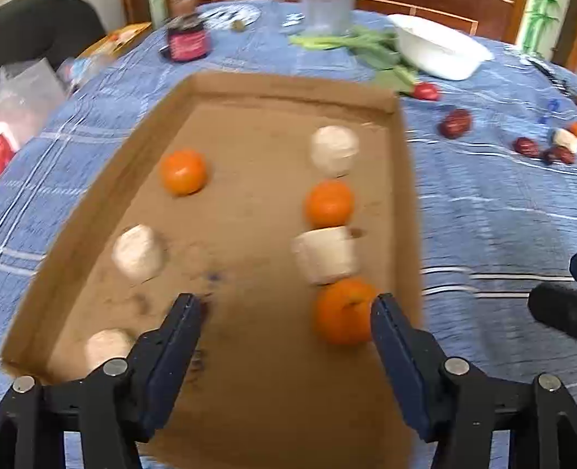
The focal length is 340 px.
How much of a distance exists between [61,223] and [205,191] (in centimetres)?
12.4

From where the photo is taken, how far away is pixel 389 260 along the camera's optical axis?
0.687 ft

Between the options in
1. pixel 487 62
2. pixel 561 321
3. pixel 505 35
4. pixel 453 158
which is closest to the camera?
pixel 561 321

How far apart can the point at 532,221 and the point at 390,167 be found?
138 millimetres

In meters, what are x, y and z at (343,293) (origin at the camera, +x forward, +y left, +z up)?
(0.164, -0.027, -0.029)

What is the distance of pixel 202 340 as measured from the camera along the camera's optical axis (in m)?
0.174

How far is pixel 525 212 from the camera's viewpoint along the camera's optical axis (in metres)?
0.240

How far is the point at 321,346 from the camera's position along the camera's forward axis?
17.4cm

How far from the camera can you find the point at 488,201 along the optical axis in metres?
0.246

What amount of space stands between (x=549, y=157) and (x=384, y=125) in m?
0.196

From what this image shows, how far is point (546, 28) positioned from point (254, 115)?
1179 mm

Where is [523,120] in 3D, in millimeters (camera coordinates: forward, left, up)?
(330, -298, 138)

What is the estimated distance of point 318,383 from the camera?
162 millimetres

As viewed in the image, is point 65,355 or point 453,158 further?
point 453,158

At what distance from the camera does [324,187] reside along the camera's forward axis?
8.33 inches

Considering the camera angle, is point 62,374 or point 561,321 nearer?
point 561,321

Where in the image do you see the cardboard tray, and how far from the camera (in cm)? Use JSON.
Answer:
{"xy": [113, 193], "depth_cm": 21.9}

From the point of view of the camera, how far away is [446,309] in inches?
7.32
